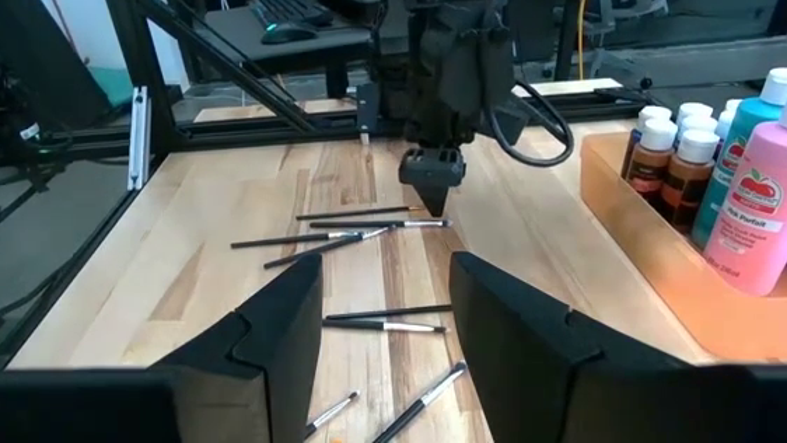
Direction to move the gripper sideways, away from the pink bottle at (x=748, y=247): left.
The blue bottle at (x=759, y=108) reaches the pink bottle at (x=748, y=247) after moving, by the camera's directions, 1.3cm to the left, 10.8cm down and 0.5cm back.
